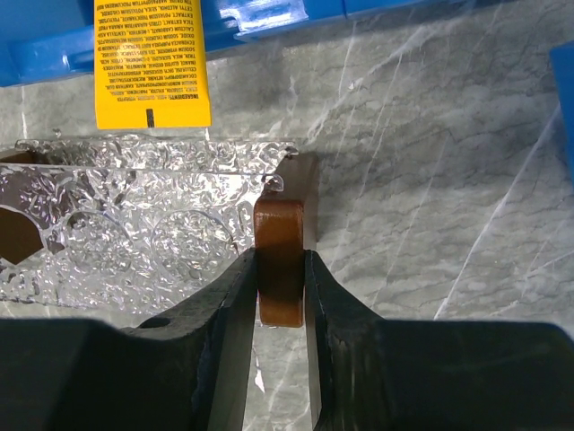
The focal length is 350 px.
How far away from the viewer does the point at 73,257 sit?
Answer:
0.197m, roughly.
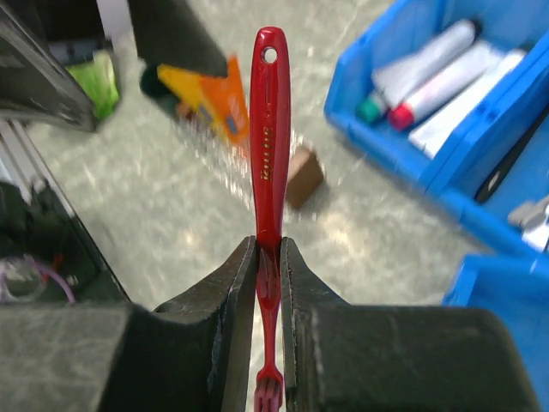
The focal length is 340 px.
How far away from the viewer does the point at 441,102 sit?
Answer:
0.411m, roughly.
